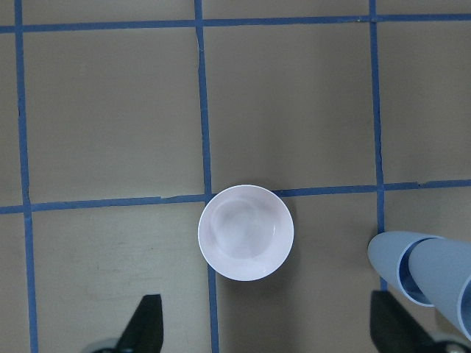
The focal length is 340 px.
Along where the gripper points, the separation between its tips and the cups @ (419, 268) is 19 cm.
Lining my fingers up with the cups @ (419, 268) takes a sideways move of 18 cm right.
